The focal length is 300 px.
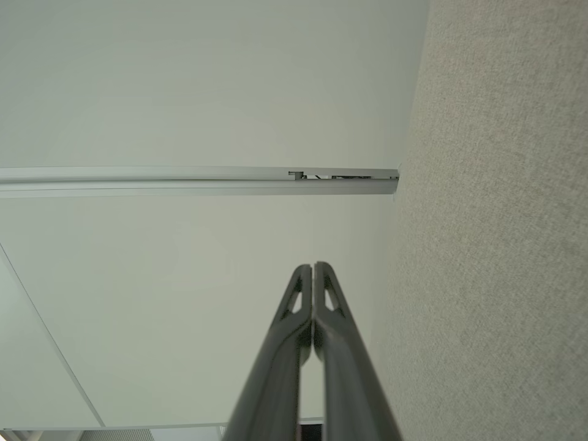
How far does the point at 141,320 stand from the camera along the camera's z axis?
30.23 inches

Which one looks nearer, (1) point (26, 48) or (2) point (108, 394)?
(1) point (26, 48)

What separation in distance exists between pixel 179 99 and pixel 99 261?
411mm

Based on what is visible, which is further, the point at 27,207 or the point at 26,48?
the point at 27,207

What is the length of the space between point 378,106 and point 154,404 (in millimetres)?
1006

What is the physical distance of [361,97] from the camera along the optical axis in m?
0.581

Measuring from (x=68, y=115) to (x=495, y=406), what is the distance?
29.83 inches

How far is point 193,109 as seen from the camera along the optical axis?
0.589m

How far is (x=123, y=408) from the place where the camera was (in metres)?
0.873

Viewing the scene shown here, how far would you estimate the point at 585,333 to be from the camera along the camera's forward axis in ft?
0.407

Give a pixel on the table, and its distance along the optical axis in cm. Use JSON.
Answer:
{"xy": [547, 233], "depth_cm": 14.6}

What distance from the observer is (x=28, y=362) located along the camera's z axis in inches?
32.01

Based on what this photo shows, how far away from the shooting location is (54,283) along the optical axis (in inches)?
28.55

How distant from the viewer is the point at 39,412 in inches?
34.27

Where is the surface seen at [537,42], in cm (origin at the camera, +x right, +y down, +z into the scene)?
(12.3, -9.1, 15.0)

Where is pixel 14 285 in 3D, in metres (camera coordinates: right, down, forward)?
(-0.674, 0.155, 0.731)

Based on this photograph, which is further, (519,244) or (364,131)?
(364,131)

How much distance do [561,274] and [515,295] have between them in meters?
0.033
